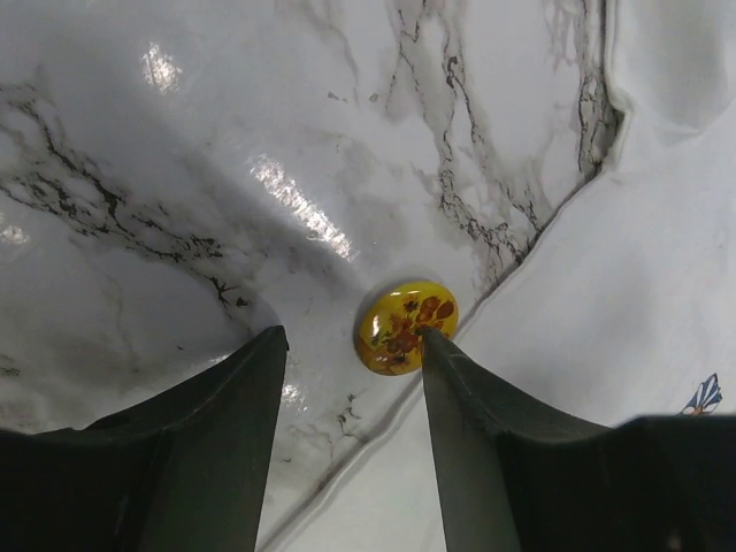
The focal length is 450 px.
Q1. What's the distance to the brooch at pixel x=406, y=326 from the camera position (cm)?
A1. Approximately 17.3 centimeters.

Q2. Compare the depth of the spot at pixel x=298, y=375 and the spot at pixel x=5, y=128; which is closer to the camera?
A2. The spot at pixel x=5, y=128.

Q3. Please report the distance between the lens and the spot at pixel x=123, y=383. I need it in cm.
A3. Approximately 13.2 centimeters.

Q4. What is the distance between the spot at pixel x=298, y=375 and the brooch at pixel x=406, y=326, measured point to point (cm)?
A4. Approximately 4.4 centimeters.

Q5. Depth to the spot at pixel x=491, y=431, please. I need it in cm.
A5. Approximately 6.9 centimeters.

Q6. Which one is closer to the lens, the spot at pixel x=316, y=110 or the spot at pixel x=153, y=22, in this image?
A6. The spot at pixel x=153, y=22.

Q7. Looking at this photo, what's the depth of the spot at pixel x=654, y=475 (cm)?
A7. Approximately 3.2 centimeters.

